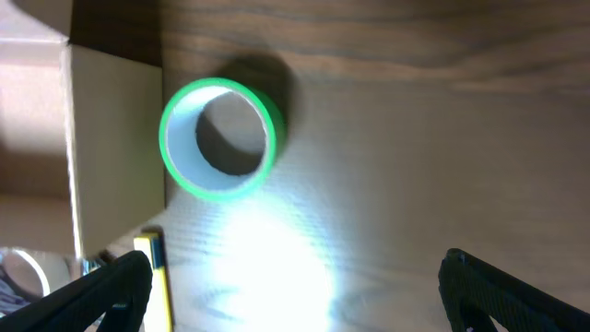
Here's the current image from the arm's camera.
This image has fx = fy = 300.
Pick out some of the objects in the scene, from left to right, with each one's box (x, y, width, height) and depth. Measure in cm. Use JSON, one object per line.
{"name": "cardboard box", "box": [0, 0, 164, 257], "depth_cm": 18.4}
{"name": "white cup", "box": [2, 249, 69, 48], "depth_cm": 29.5}
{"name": "yellow and black marker", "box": [134, 232, 38, 100], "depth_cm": 31.5}
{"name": "green tape roll", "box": [159, 77, 126, 124], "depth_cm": 24.3}

